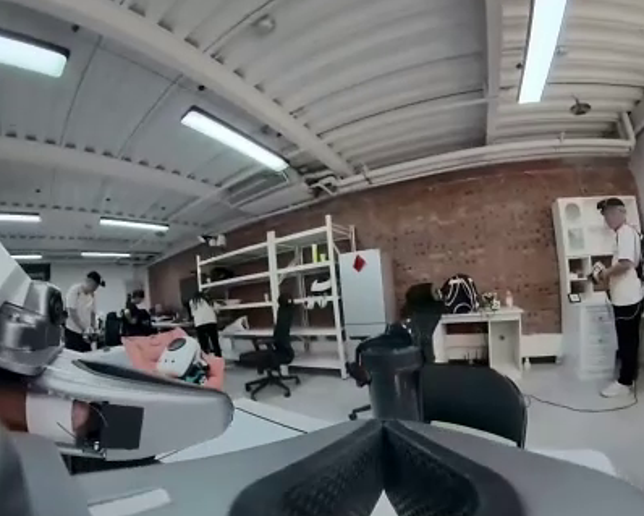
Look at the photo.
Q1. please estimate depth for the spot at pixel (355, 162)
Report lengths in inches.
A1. 137 in.

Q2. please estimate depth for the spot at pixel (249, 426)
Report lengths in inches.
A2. 18 in.

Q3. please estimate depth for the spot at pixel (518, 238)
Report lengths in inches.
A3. 91 in.

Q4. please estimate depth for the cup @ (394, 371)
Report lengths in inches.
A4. 10 in.

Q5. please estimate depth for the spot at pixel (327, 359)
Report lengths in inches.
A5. 123 in.

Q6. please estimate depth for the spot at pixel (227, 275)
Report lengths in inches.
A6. 178 in.

